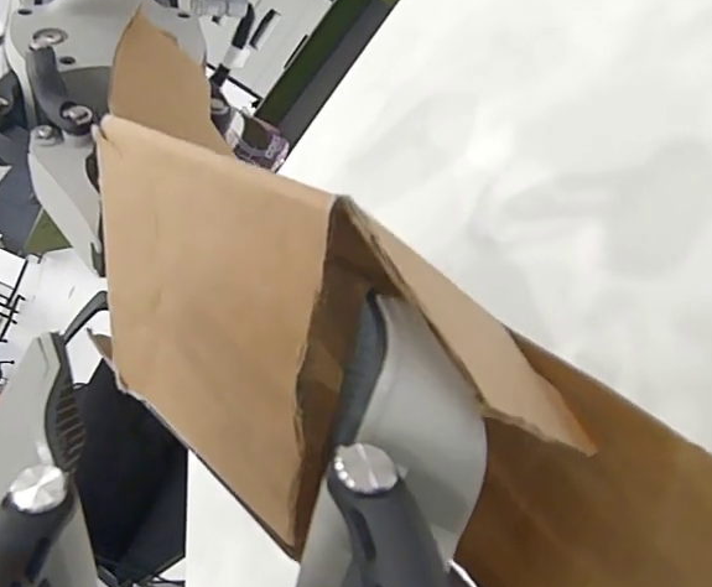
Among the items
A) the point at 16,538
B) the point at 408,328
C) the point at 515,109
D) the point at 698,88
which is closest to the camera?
the point at 16,538

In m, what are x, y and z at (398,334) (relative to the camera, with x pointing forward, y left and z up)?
(0.102, -0.007, -0.007)

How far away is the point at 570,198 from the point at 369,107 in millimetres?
233

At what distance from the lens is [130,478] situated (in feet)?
2.43

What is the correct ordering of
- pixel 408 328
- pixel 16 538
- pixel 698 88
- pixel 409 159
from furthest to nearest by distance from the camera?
1. pixel 409 159
2. pixel 698 88
3. pixel 408 328
4. pixel 16 538

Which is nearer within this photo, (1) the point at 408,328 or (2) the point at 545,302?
(1) the point at 408,328

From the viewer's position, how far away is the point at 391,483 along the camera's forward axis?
83mm

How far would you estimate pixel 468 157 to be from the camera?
37.1 centimetres

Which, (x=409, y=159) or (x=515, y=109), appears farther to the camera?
(x=409, y=159)

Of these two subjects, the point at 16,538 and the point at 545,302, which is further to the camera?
the point at 545,302

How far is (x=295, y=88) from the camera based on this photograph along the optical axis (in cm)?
123.9

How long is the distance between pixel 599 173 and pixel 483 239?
0.211 ft

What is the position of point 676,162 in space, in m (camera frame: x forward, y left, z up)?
(0.268, -0.129, 0.053)

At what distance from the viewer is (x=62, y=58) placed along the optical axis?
18.3cm

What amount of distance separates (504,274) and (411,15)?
0.908 ft

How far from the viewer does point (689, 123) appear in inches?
10.68

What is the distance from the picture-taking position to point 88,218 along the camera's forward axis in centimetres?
15.6

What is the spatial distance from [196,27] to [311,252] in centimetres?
16.3

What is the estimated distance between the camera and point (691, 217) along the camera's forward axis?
0.25 m

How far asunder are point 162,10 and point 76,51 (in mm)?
44

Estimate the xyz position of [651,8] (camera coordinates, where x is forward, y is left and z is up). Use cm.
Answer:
(30.8, -13.7, 13.4)

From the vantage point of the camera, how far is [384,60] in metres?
0.50

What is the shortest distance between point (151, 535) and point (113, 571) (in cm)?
11.1
